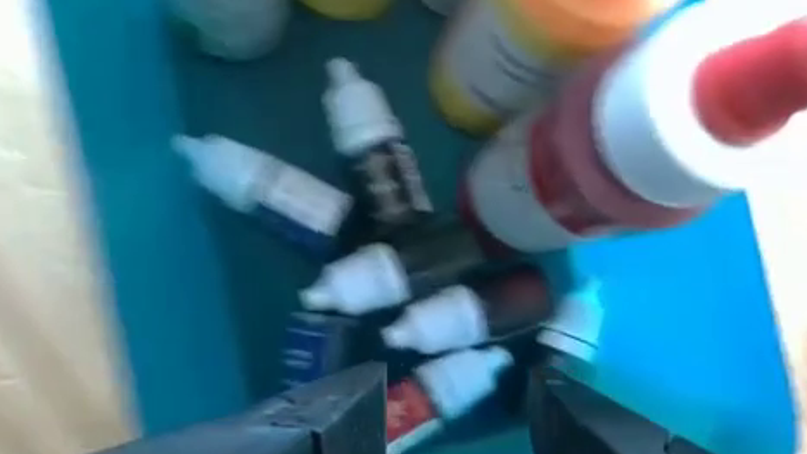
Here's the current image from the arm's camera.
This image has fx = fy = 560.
- Should the white cap @ (363, 123) go down or up in the frame in order to reach the teal bin @ (206, 275)?
- down
- In the wrist camera image, does the white cap @ (363, 123) need to be moved right or left to be at the teal bin @ (206, 275)?
- left
